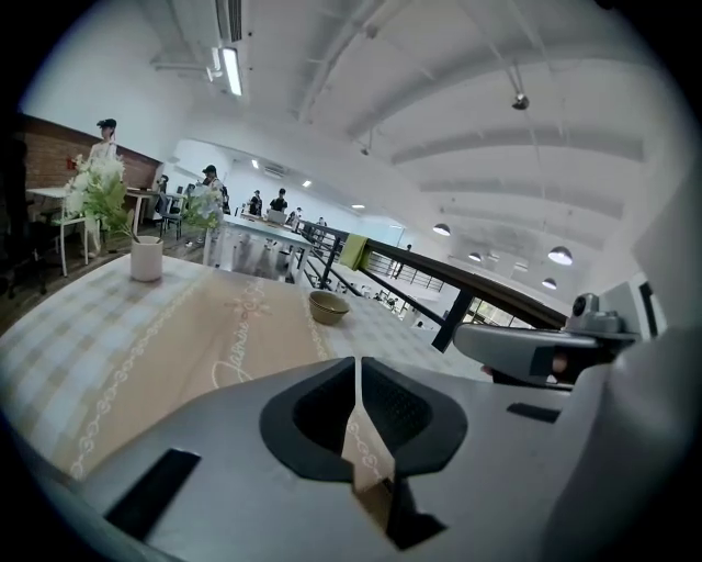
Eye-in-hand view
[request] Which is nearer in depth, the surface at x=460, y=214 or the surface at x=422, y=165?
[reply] The surface at x=422, y=165.
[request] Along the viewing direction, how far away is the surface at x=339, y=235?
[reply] Around 1.59 meters.
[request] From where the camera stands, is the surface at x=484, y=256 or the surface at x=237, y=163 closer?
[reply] The surface at x=237, y=163.
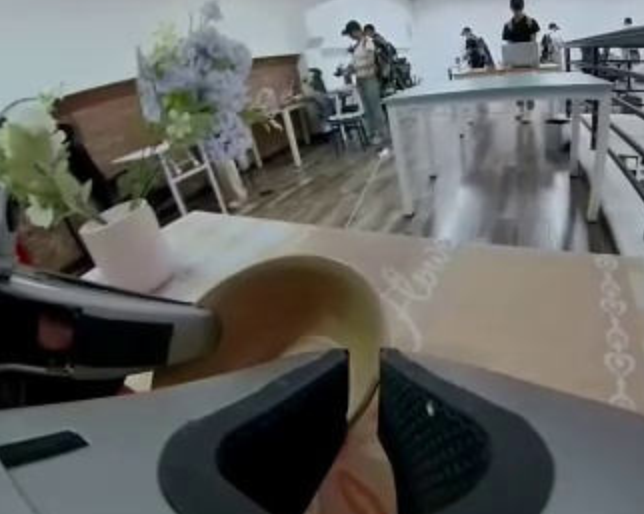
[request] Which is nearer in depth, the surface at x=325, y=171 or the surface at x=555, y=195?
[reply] The surface at x=555, y=195.
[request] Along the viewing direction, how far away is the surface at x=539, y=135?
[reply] Around 2.38 meters.
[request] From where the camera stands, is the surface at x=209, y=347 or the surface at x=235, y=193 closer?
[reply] The surface at x=209, y=347.
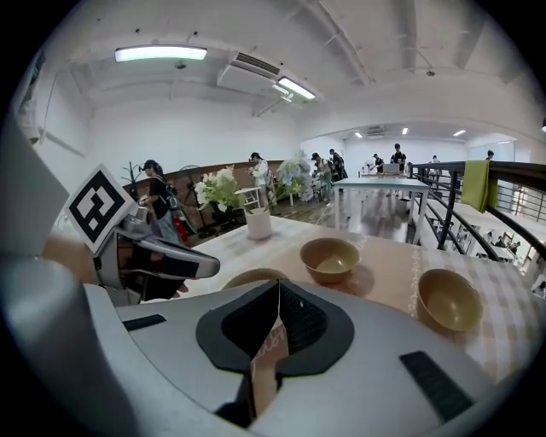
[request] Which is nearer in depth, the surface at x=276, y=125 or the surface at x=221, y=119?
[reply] The surface at x=221, y=119.
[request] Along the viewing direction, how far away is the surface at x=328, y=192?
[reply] Around 3.46 meters.
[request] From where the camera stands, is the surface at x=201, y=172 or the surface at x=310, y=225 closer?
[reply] The surface at x=310, y=225.
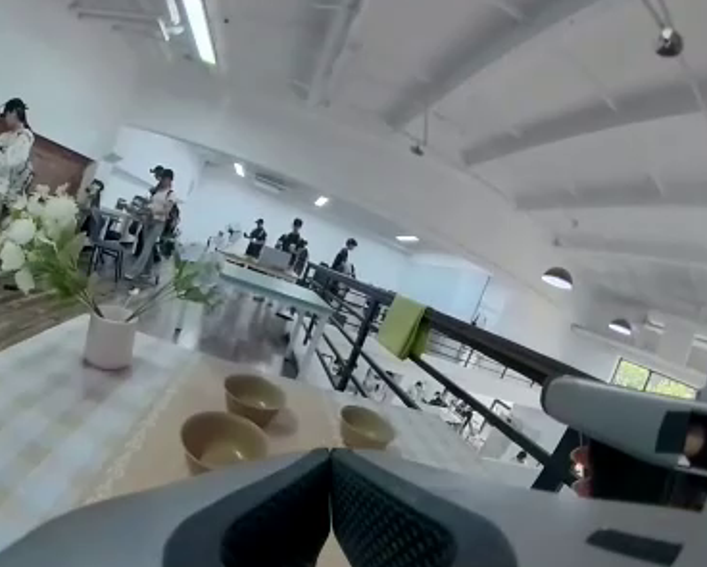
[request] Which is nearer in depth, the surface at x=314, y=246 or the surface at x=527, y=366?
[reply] The surface at x=527, y=366.
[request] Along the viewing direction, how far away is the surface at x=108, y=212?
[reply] Around 2.94 meters.
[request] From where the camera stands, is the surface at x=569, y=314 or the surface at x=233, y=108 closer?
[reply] The surface at x=233, y=108.
